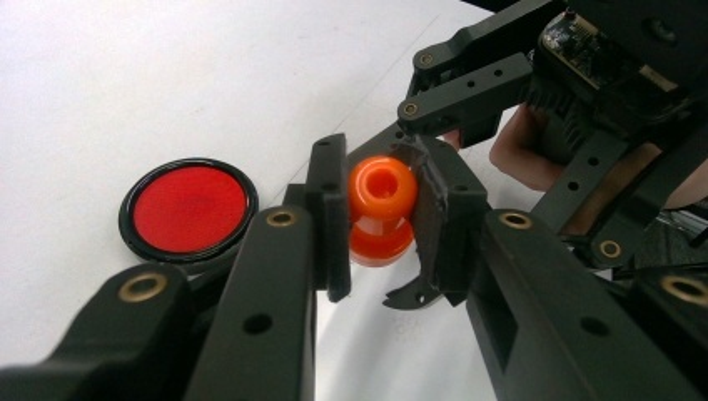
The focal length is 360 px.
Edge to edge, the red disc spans 0.054 m.
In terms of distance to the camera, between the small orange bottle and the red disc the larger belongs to the red disc.
